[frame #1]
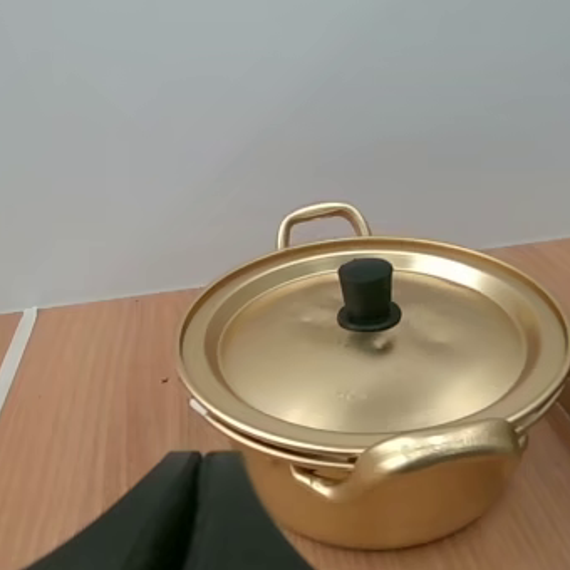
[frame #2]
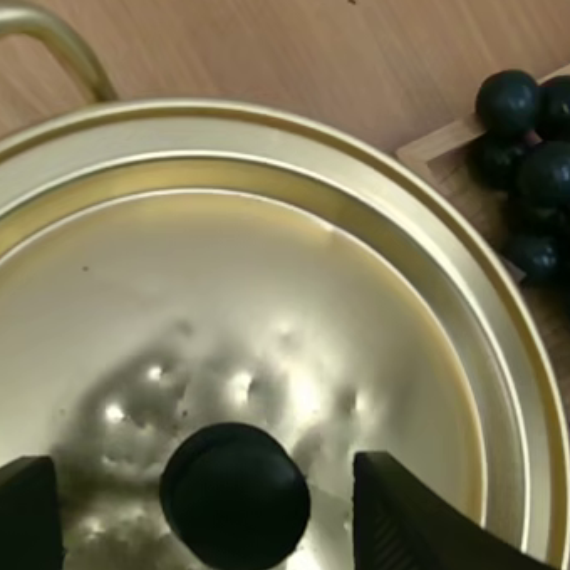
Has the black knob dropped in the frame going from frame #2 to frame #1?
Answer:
no
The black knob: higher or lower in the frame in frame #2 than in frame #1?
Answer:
lower
